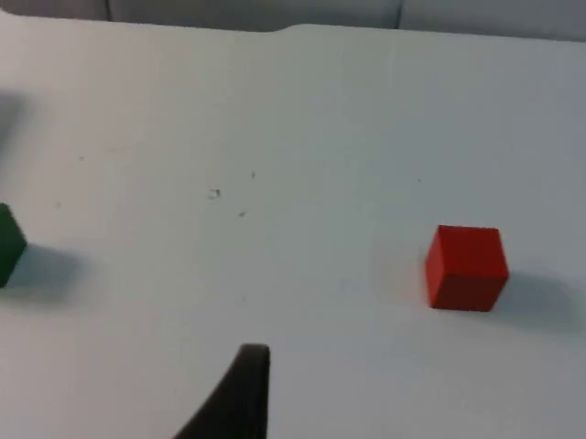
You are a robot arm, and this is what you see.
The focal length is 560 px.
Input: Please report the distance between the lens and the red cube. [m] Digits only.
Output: 0.431
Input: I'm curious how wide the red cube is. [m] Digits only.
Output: 0.071
